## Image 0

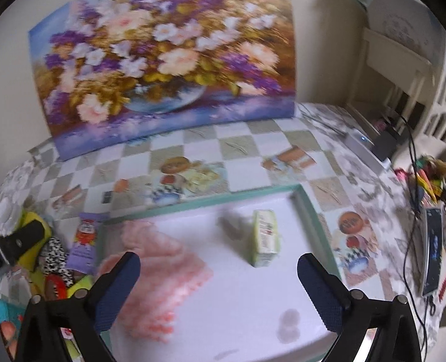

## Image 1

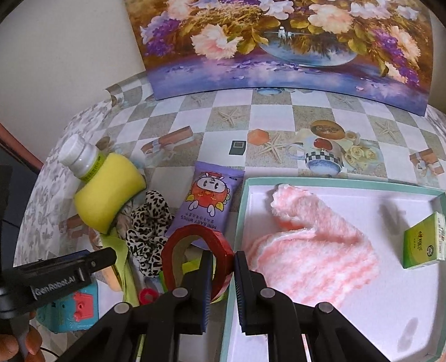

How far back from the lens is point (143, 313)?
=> About 6.1 centimeters
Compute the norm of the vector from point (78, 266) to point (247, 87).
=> About 35.6 centimeters
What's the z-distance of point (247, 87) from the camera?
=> About 32.3 centimeters
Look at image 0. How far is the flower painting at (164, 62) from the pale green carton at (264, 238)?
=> About 34.7 centimeters
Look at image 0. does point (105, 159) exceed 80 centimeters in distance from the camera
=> No
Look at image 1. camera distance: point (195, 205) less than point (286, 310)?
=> No
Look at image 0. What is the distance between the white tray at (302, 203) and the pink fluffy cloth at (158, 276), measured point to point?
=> About 21.4 centimeters
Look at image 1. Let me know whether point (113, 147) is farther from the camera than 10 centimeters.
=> Yes
